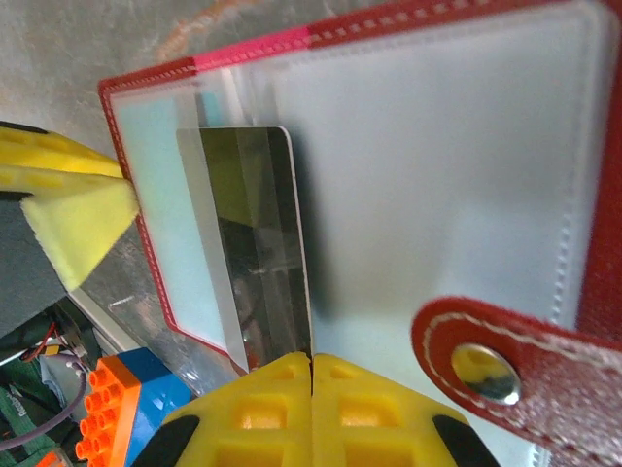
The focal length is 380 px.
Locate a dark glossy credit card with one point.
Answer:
(255,242)

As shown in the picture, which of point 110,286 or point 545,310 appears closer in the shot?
point 545,310

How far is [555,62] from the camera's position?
5.2 centimetres

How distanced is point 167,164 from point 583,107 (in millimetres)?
108

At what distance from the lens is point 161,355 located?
0.743ft

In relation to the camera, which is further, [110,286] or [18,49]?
[110,286]

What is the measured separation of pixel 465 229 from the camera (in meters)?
0.069

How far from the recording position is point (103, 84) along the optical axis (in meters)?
0.138

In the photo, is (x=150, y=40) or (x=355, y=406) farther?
(x=150, y=40)

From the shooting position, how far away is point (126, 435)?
0.213 meters

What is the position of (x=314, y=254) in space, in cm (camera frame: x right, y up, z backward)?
(0.0, -0.6, -9.5)

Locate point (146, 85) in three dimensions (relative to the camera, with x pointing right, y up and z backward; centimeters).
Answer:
(-5.1, 4.4, -11.5)

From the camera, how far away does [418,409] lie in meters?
0.065

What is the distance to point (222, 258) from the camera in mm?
116

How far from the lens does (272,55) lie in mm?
81

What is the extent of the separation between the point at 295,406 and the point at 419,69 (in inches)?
2.44

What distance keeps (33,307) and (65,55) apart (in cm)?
10.3

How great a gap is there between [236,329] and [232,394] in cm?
5.6
